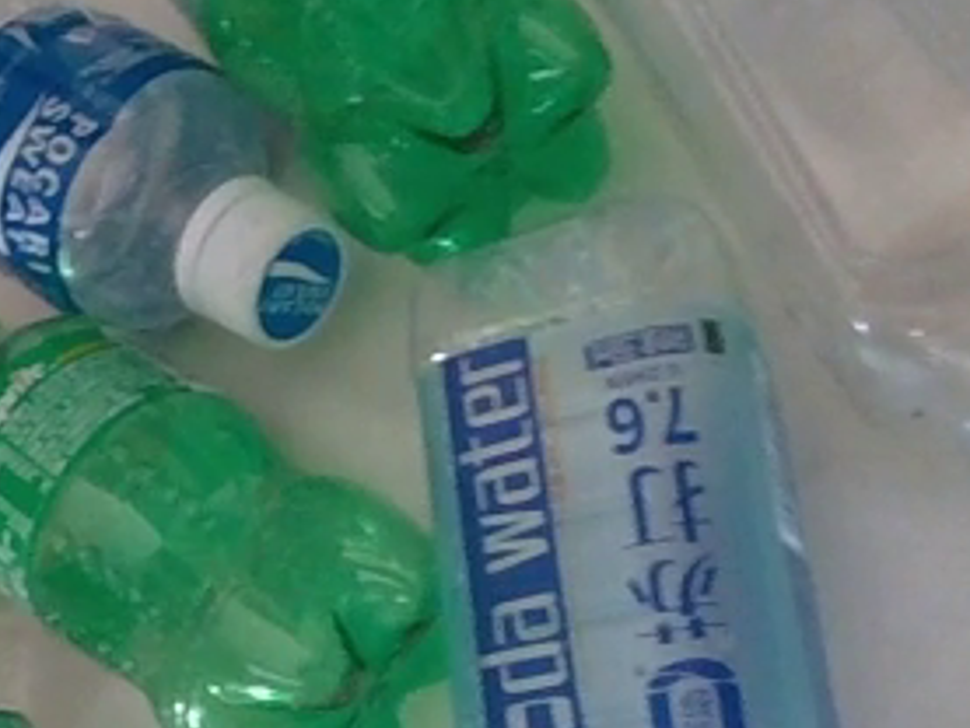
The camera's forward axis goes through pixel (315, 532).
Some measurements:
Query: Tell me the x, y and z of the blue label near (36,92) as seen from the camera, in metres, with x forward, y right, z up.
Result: (0.285, -0.058, 0.091)
